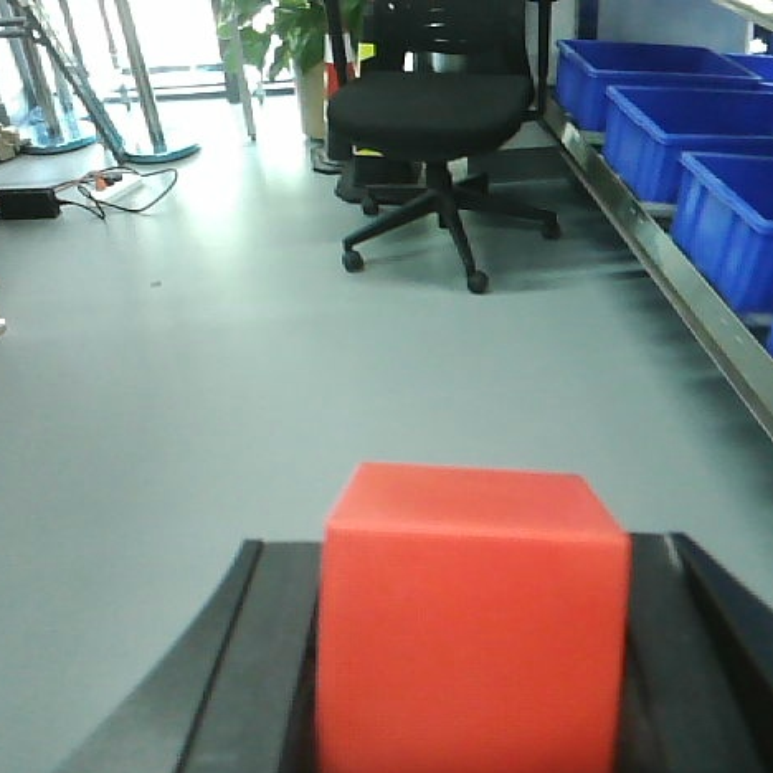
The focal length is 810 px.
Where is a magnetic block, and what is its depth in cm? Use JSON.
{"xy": [474, 595], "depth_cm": 8.8}
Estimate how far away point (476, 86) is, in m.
2.147
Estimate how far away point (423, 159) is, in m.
1.985
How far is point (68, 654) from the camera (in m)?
1.257
